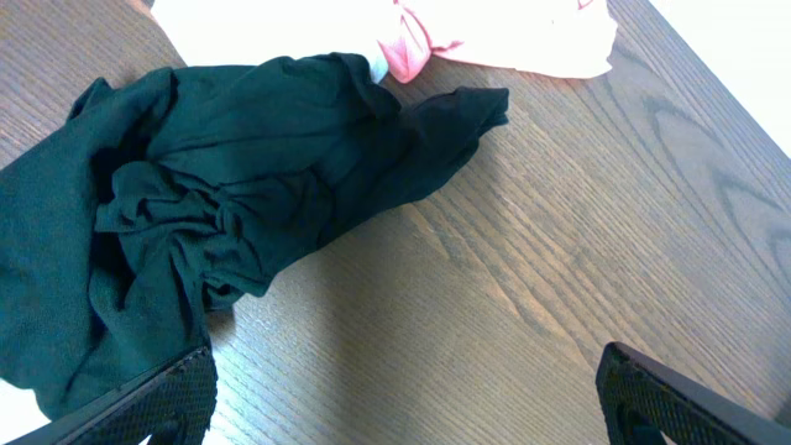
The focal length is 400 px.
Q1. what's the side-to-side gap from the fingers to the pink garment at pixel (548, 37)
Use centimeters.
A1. 12.4 cm to the right.

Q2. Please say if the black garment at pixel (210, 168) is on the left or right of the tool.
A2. Left.

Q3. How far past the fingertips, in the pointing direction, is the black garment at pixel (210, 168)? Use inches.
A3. 4.6 in.

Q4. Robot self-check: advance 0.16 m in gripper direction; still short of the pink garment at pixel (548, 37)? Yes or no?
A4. Yes.

